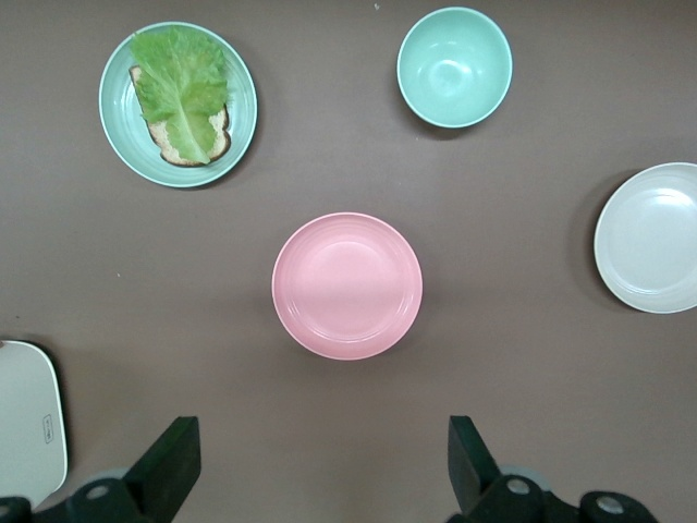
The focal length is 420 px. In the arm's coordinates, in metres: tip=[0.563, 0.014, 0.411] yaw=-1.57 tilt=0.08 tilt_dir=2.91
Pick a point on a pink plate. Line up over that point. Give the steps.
Pink plate: pixel (346, 272)
Going straight down, the gripper lands at: (350, 261)
Offset right in the picture ≈ -0.005 m
Offset up in the picture ≈ -0.015 m
Picture right, in the arm's axes = (cos(yaw), sin(yaw)) = (cos(-1.57), sin(-1.57)) = (0.001, -1.000)
Picture up, in the arm's axes = (-sin(yaw), cos(yaw)) = (1.000, 0.001)
Move = offset right × picture right + offset up × picture up = -0.005 × (0.001, -1.000) + (-0.015) × (1.000, 0.001) = (-0.015, 0.005) m
Goal = tip + move = (0.563, 0.014) + (-0.015, 0.005) = (0.548, 0.019) m
Distance to move = √((-0.015)² + 0.005²) = 0.016 m
Already lined up (within 0.02 m)? 0.016 < 0.02, so yes
